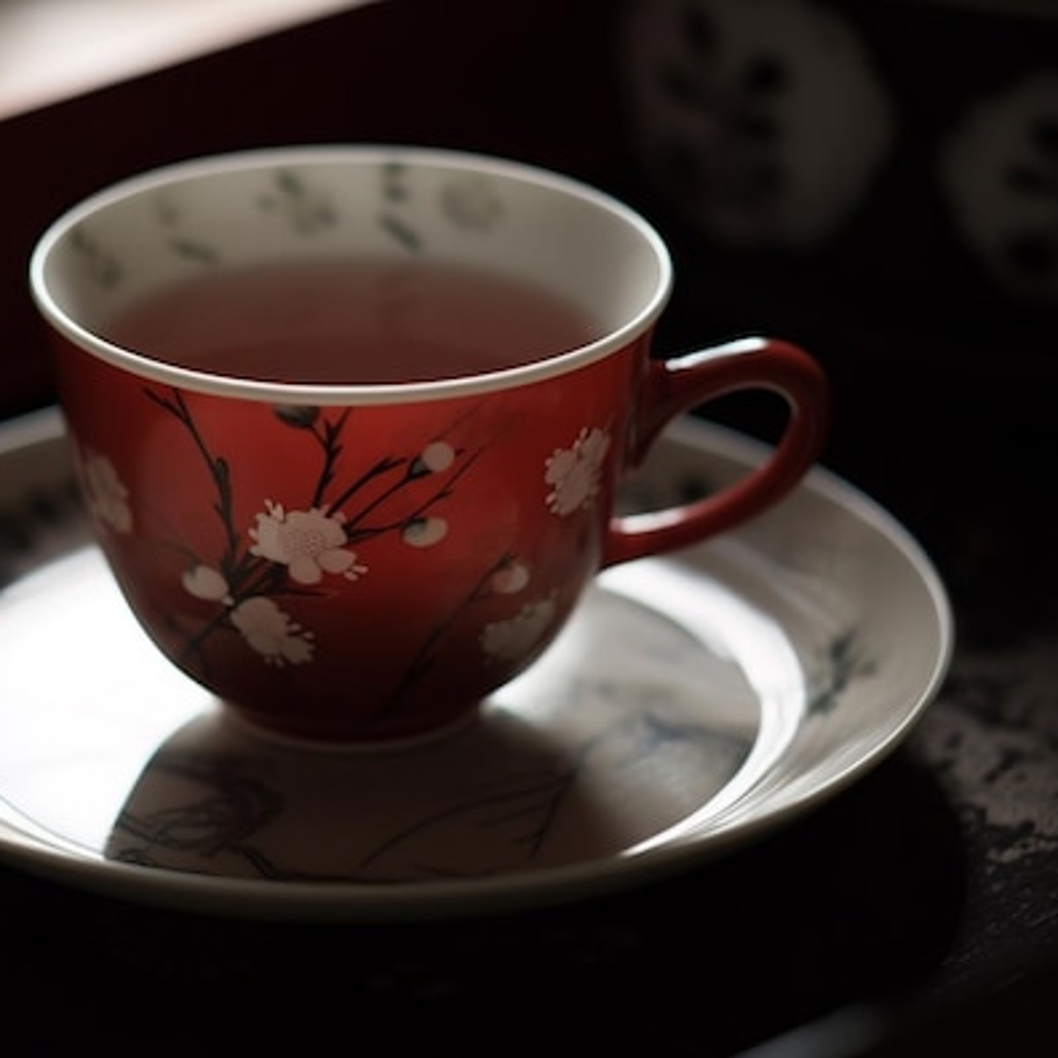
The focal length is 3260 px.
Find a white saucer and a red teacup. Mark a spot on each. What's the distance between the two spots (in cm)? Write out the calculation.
White saucer: at (271, 829), depth ≈ 40.8 cm
Red teacup: at (375, 420), depth ≈ 38.8 cm
Difference in the image plane ≈ 5.2 cm
Depth difference = 40.8 − 38.8 = 2.0 cm
Total distance = √(difference in the image plane² + depth difference²) = √(5.2² + 2.0²) = 5.6 cm
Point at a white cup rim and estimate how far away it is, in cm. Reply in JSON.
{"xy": [345, 391], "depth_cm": 38.7}
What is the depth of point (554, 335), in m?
0.44
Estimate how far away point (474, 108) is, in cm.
56.9
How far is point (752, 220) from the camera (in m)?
0.52
